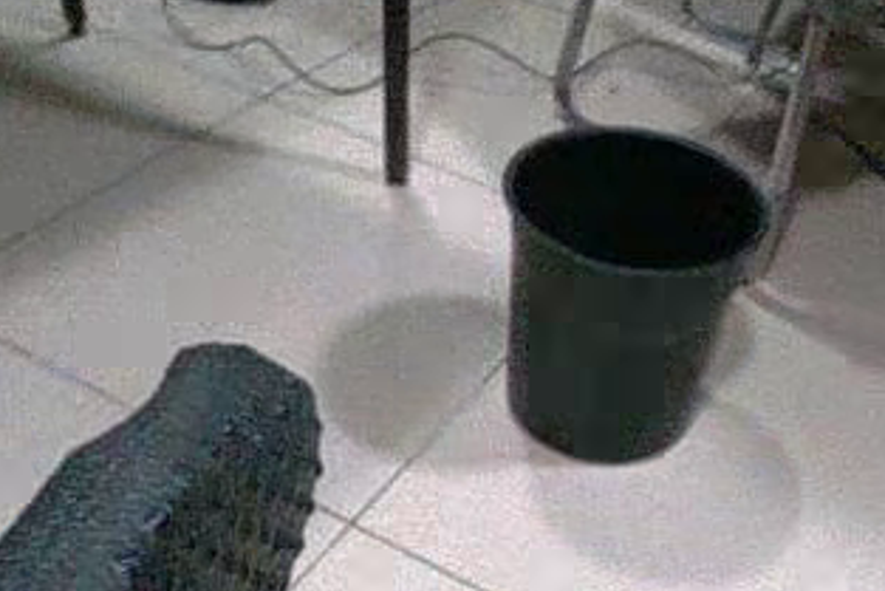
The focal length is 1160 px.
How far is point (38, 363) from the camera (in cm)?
112.2
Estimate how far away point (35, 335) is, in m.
1.151
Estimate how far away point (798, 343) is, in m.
1.284
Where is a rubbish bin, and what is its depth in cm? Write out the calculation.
Location: (634, 329)
Edge pixels: (513, 298), (730, 292)
Apparent span = √((730 − 513)² + (298 − 292)²) = 217 px
Actual span ≈ 19.9 cm
Distance = focal length × actual span ÷ apparent span = 1160 × 19.9 ÷ 217 = 106.4 cm
